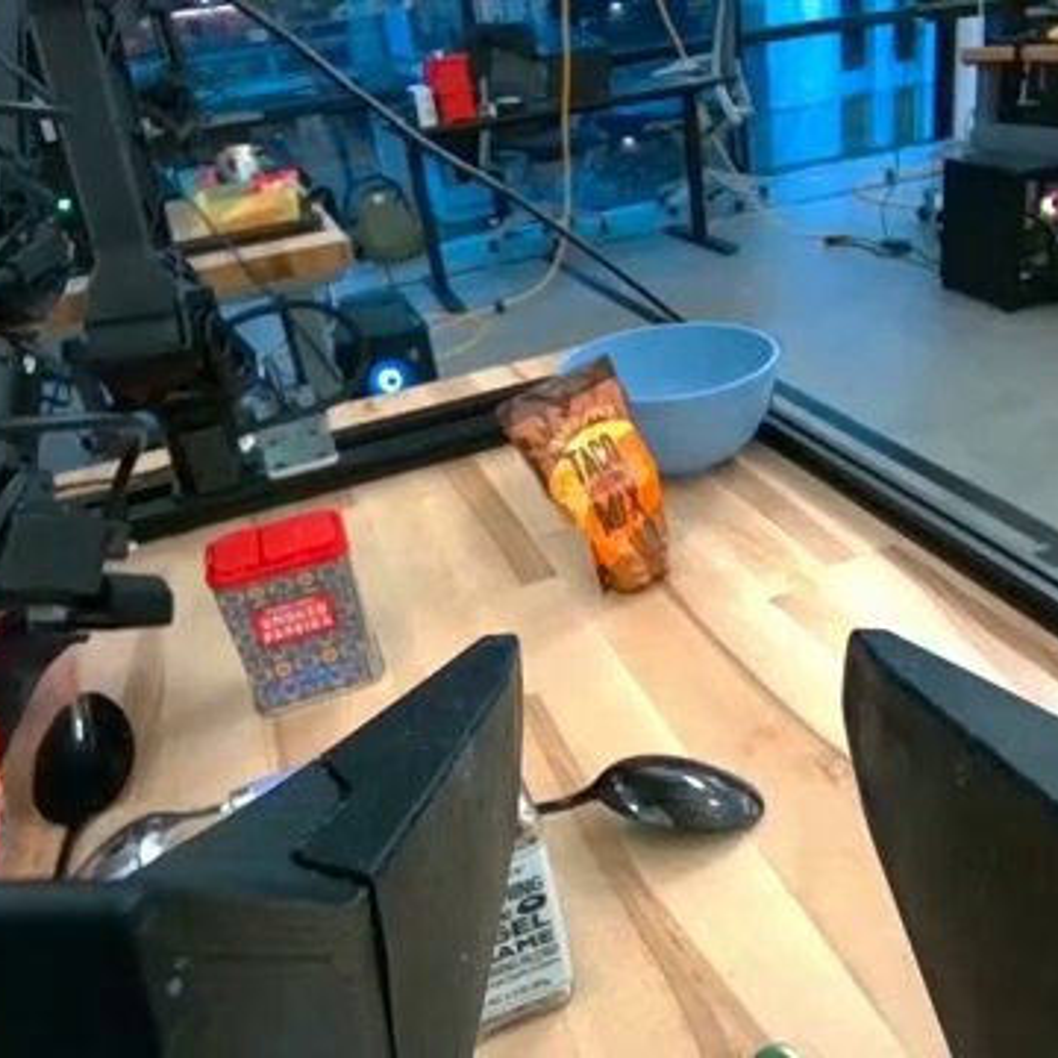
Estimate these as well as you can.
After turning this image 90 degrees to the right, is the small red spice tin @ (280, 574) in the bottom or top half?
Top.
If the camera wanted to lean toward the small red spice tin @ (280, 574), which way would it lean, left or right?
Left.
